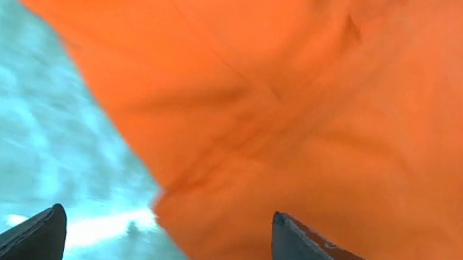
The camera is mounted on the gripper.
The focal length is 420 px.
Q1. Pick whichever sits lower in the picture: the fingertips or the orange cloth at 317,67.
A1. The fingertips.

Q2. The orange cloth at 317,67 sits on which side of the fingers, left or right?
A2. right

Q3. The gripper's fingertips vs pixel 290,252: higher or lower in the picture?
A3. Higher.

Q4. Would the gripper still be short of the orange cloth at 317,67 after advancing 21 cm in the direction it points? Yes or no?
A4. No.

